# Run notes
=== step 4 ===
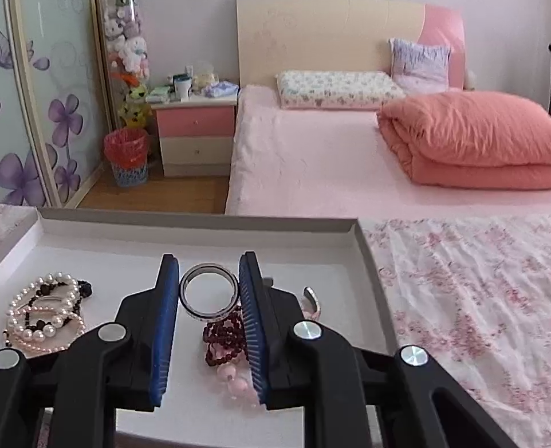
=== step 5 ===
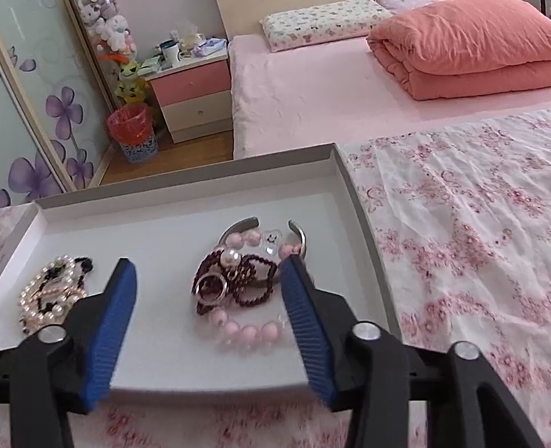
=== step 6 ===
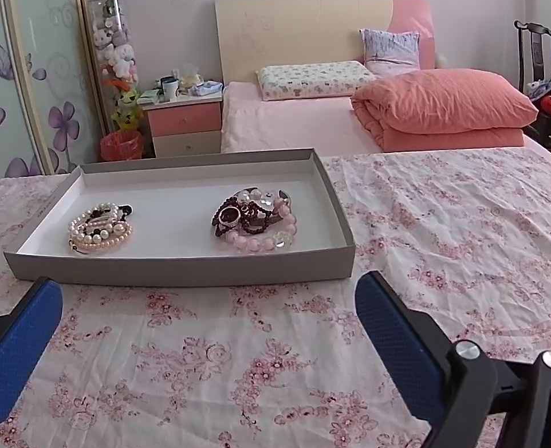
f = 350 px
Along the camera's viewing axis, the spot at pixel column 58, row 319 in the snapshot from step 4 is 223 millimetres out.
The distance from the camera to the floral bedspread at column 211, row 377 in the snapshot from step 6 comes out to 223 millimetres.
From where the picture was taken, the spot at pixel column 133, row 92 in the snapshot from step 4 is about 1838 millimetres away.
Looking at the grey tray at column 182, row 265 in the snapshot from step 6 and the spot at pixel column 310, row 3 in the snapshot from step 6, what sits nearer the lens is the grey tray at column 182, row 265 in the snapshot from step 6.
